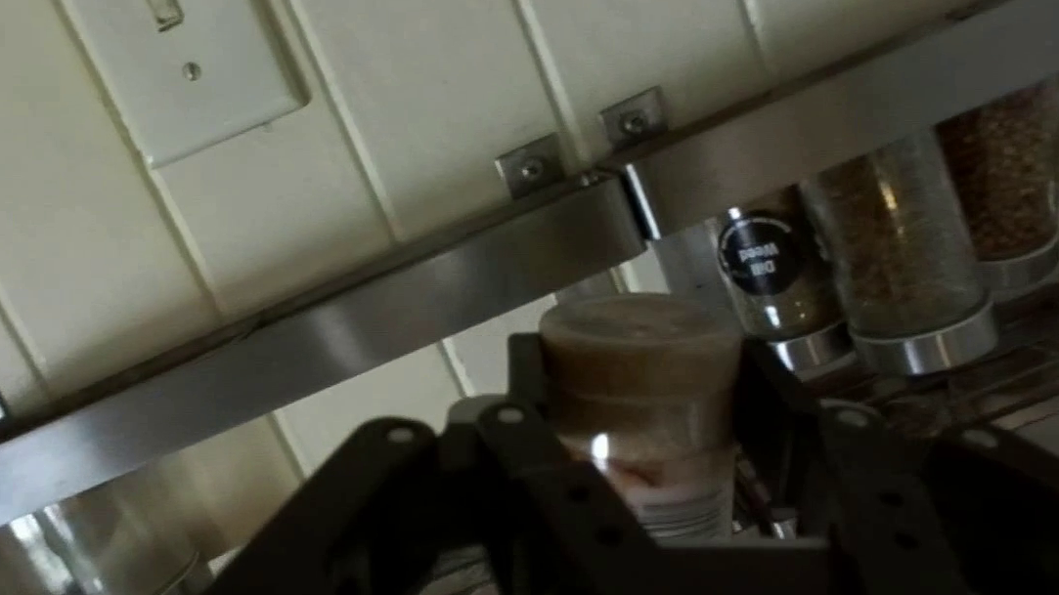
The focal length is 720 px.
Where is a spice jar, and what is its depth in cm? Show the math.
Location: (882, 205)
Edge pixels: (865, 155), (939, 370)
Apparent span = sqrt((939 - 865)**2 + (370 - 155)**2) = 227 px
Real span ~ 7.4 cm
Distance = focal length * real span / apparent span = 720 * 7.4 / 227 = 23.5 cm
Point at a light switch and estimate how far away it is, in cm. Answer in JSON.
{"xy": [156, 0], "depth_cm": 27.7}
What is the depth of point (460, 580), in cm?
29.8
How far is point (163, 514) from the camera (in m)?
0.306
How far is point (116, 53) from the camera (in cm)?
28.1
